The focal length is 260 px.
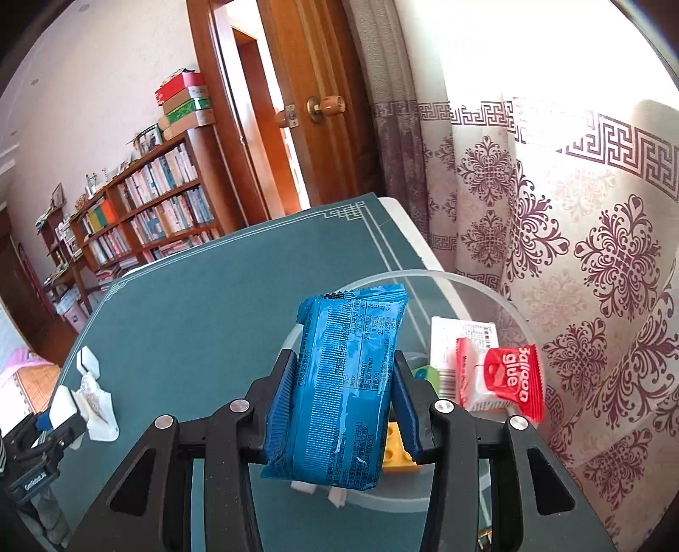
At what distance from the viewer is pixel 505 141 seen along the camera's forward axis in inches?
14.03

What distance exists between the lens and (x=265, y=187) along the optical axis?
140.5 centimetres

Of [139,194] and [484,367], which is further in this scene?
[139,194]

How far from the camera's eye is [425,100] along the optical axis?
1.683 feet

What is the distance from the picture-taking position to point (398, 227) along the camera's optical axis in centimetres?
41.3

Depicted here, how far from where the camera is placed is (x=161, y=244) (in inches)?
52.73

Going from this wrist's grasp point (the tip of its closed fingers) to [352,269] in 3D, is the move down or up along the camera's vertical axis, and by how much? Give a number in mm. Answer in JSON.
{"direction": "up", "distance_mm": 61}

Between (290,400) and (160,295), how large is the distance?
47.1 centimetres

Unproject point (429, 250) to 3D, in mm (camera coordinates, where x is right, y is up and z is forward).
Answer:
(126, 53, 355)

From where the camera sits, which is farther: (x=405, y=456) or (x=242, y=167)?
(x=242, y=167)

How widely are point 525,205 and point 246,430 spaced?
0.294 metres

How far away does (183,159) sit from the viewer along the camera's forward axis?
1.057 m

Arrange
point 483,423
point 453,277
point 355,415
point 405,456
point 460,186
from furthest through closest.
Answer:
1. point 460,186
2. point 453,277
3. point 405,456
4. point 355,415
5. point 483,423

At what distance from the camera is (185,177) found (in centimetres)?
112.0

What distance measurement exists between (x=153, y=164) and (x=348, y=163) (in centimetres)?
117.4

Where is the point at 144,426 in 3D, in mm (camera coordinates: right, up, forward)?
(-234, -166, 212)

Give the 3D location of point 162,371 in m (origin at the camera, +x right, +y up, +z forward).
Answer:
(-0.239, -0.112, 0.277)

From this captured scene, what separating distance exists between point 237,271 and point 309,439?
1.242 feet

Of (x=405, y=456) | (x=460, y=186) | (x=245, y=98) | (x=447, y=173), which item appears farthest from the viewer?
(x=245, y=98)

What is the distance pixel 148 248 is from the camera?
1361mm

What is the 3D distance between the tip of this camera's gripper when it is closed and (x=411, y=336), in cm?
13.9

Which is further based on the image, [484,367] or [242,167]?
[242,167]

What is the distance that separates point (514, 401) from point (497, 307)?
11.0cm

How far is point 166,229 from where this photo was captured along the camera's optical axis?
1300 mm

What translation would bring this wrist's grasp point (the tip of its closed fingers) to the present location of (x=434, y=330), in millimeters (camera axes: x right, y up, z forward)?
(79, -1, 81)

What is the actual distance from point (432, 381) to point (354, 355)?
8.7 centimetres

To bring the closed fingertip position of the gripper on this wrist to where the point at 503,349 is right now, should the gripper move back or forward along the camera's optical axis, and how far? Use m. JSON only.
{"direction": "forward", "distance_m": 0.028}
